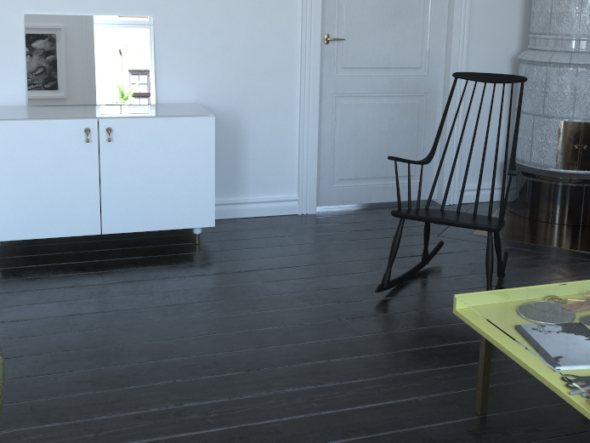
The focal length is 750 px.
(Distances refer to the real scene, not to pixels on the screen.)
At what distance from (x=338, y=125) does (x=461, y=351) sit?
2231mm

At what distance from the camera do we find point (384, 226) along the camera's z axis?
4639 millimetres

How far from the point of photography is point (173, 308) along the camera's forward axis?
336 centimetres

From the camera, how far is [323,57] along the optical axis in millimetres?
4706

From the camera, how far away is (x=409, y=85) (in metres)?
4.93

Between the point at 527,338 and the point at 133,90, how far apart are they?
761 cm

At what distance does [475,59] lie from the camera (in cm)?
497

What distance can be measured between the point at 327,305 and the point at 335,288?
22 centimetres

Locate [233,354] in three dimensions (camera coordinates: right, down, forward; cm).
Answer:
(-24, 50, 294)

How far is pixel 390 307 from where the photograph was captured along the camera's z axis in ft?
11.2

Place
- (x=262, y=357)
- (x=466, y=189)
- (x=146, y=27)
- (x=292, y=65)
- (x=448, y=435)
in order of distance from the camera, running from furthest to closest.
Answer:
(x=466, y=189)
(x=292, y=65)
(x=146, y=27)
(x=262, y=357)
(x=448, y=435)

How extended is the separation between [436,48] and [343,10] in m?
0.71

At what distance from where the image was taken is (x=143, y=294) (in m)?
3.51

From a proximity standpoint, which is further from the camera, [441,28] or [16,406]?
[441,28]

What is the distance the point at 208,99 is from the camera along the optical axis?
14.8 ft

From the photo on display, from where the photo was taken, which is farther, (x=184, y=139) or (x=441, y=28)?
(x=441, y=28)

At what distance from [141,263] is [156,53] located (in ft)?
4.15

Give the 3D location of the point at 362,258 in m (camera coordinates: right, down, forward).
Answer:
(0.36, 0.20, 4.04)

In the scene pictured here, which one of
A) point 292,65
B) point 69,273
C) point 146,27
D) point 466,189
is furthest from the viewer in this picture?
point 466,189

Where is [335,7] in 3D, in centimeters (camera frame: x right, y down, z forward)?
(25, -135, 464)

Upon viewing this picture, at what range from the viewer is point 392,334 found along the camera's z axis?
123 inches

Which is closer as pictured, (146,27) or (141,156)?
(141,156)

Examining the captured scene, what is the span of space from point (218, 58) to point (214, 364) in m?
2.21
